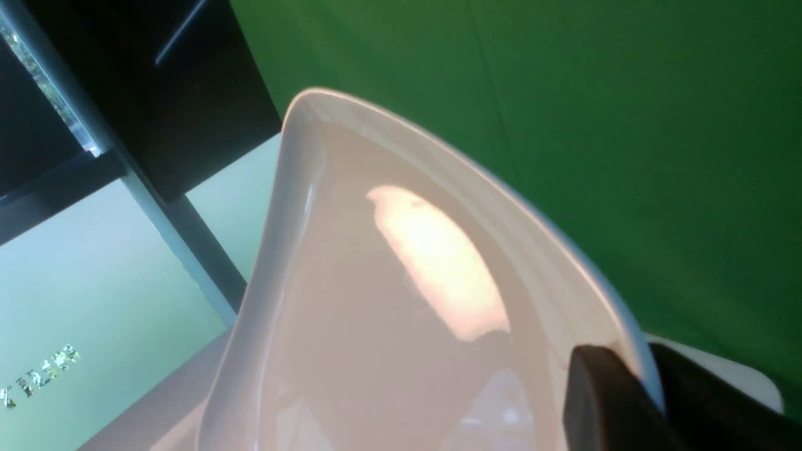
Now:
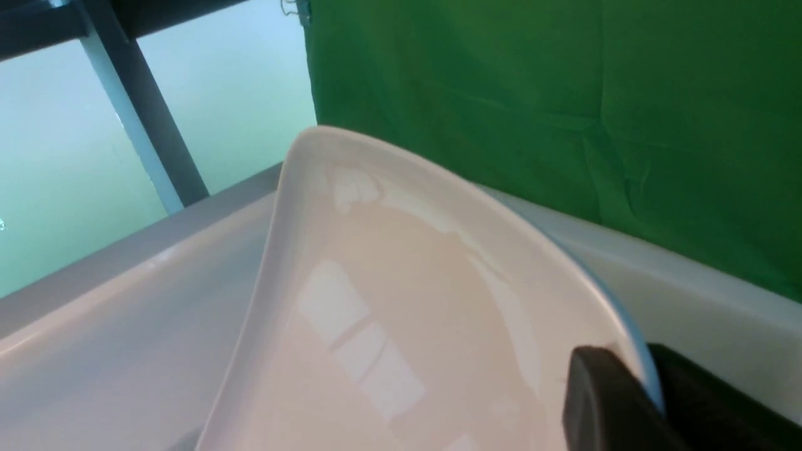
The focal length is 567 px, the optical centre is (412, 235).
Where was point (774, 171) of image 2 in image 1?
[665, 258]
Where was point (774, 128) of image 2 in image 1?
[653, 228]
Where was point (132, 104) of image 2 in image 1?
[174, 227]
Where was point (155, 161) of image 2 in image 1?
[200, 272]
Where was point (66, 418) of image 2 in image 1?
out of view
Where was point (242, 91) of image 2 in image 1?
[266, 195]
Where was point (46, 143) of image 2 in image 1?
[104, 275]
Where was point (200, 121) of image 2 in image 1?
[234, 229]
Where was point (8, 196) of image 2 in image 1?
[78, 328]
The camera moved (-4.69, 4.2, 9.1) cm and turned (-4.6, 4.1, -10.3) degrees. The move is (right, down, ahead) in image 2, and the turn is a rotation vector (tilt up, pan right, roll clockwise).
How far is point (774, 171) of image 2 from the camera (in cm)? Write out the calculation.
Match in image 1: (665, 258)
Lens distortion: small
Without the rotation = (665, 258) rotated by (4.6, -4.1, 10.3) degrees = (613, 253)
Parallax in x = 613 − 774 = -161 px
Pixels from centre = 613 − 412 = 201 px
Depth = (focal length × move right − pixels from centre × move ahead) ÷ parallax = (567 × (-4.69) − 201 × 9.1) ÷ (-161) = (-2659.23 − 1829.1) ÷ (-161) = -4488.33 ÷ (-161) = 27.9 cm
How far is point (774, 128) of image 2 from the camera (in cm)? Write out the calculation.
Match in image 1: (653, 228)
Lens distortion: small
Without the rotation = (653, 228) rotated by (4.6, -4.1, 10.3) degrees = (608, 222)
Parallax in x = 608 − 774 = -166 px
Pixels from centre = 608 − 412 = 196 px
Depth = (focal length × move right − pixels from centre × move ahead) ÷ parallax = (567 × (-4.69) − 196 × 9.1) ÷ (-166) = (-2659.23 − 1783.6) ÷ (-166) = -4442.83 ÷ (-166) = 26.8 cm
